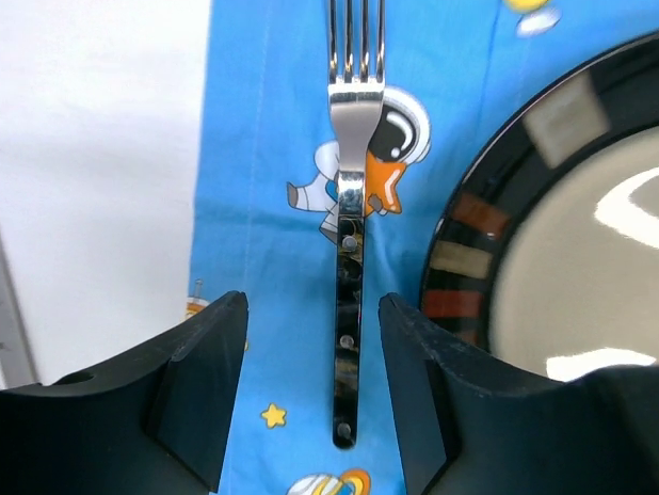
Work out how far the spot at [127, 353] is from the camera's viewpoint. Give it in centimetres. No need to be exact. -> Roughly 9 cm from the viewpoint.
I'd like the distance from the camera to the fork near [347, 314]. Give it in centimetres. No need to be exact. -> 19 cm, roughly.
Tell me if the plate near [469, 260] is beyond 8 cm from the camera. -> yes
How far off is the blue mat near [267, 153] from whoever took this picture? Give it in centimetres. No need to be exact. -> 19 cm or so.
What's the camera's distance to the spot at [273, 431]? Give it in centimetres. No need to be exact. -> About 21 cm.
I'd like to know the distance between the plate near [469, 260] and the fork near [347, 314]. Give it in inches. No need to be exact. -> Approximately 2 in.
